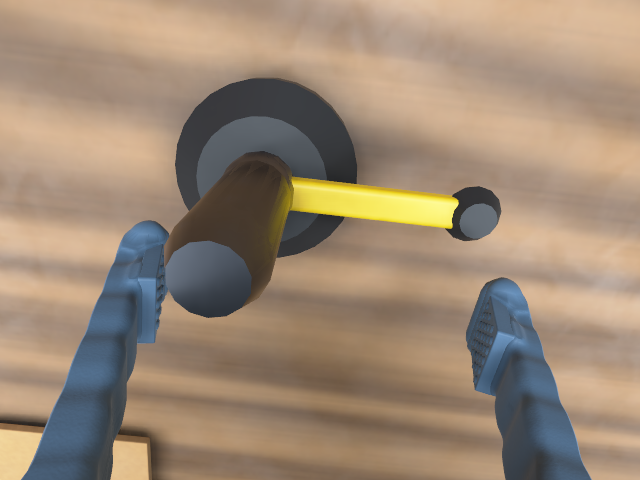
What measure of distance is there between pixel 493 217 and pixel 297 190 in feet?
0.28

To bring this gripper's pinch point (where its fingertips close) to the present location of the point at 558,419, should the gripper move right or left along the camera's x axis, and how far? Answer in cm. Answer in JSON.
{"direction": "right", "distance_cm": 5.8}

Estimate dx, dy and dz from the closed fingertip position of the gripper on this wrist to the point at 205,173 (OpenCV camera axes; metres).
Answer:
(-0.054, -0.048, 0.017)

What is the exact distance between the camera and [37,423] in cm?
30.0

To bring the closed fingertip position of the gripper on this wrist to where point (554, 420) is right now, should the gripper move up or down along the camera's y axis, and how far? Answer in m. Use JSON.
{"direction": "down", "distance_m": 0.027}

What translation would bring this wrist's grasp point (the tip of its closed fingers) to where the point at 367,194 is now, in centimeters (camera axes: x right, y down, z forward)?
(1.8, -3.7, 0.4)

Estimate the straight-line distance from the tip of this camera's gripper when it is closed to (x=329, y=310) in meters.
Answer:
0.09

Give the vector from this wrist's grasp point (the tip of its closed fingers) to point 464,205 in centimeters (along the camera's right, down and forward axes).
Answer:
(5.9, -3.2, 0.3)

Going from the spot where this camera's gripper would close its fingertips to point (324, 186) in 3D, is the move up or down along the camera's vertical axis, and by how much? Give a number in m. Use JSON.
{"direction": "up", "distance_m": 0.041}

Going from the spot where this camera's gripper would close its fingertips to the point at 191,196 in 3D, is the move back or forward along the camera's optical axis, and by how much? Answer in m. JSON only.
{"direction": "forward", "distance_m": 0.029}

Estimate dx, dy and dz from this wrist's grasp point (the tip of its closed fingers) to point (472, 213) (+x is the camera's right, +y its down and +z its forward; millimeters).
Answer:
(62, -29, 2)

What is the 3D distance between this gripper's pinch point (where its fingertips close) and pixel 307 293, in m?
0.08

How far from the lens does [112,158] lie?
0.23 m

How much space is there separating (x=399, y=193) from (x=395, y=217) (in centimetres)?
1.1

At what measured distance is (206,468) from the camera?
315mm

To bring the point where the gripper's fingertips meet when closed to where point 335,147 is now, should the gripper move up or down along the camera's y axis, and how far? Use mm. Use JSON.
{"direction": "up", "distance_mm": 61}

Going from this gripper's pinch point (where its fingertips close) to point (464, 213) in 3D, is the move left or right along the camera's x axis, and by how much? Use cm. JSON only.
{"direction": "right", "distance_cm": 5.9}

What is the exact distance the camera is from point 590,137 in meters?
0.22

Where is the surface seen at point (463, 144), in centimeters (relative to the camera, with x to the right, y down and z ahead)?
(7.5, -5.0, 22.2)
